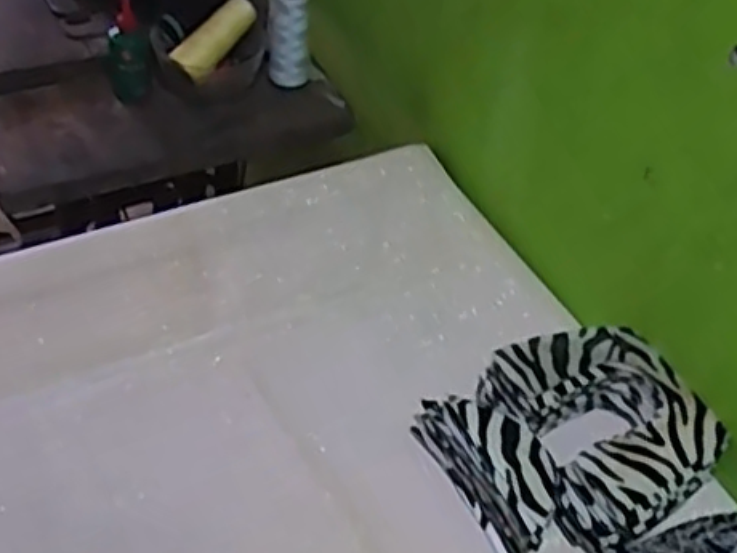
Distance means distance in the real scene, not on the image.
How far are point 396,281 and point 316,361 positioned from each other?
4.69 inches

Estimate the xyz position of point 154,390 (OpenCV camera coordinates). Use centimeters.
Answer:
(-17.5, 9.3, 74.8)

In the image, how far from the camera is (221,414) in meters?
0.737

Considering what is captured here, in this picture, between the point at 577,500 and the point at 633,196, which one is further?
the point at 633,196

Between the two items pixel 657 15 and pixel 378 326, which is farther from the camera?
pixel 378 326

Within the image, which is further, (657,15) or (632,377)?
(632,377)

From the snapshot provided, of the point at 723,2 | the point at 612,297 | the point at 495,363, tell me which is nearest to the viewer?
the point at 723,2

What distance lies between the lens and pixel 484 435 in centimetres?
68.0

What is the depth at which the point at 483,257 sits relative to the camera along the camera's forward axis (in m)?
0.880

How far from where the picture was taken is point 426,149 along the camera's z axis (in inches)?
39.03

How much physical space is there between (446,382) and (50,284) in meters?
0.349

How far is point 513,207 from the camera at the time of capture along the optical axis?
2.994 ft

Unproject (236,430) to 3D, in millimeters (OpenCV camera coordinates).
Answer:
(-105, 122, 728)

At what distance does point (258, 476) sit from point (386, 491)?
98mm

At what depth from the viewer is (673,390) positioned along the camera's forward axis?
737mm

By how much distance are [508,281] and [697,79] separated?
0.271 meters

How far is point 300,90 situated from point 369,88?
0.102 m

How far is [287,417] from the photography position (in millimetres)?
741

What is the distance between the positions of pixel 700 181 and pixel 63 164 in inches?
22.74

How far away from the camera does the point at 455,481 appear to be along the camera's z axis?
27.56 inches

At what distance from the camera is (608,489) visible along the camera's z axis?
2.187 feet

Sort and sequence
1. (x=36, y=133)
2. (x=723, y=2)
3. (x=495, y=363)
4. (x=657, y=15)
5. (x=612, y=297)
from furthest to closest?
(x=36, y=133) → (x=612, y=297) → (x=495, y=363) → (x=657, y=15) → (x=723, y=2)

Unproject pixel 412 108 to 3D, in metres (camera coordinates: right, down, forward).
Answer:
(0.047, -0.183, 1.018)
